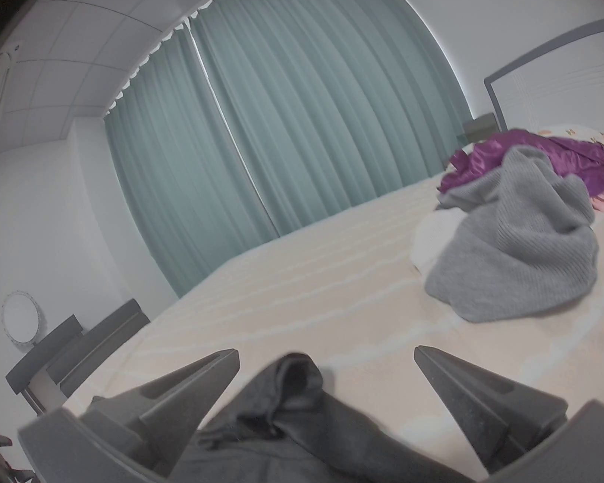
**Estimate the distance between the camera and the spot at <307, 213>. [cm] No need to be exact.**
145

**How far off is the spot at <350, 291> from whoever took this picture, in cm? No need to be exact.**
25

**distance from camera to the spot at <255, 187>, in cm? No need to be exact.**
148

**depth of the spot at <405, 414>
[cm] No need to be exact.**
8

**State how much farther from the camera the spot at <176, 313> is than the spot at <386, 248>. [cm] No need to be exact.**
26

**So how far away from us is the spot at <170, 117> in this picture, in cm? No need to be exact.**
141

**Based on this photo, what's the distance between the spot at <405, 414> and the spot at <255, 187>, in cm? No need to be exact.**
155

